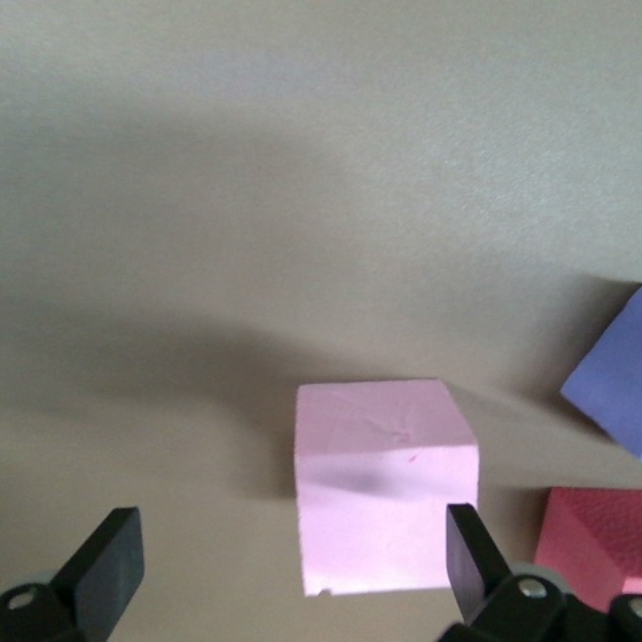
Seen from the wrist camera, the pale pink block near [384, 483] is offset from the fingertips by 1.2 in right.
